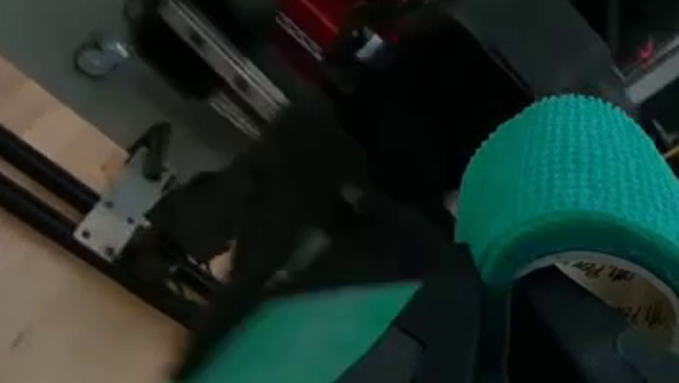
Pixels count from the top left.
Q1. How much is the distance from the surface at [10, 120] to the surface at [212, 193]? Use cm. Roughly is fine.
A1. 28 centimeters

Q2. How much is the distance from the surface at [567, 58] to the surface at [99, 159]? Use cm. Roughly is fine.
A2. 75 centimeters

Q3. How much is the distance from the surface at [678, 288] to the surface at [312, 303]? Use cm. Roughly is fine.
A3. 10 centimeters

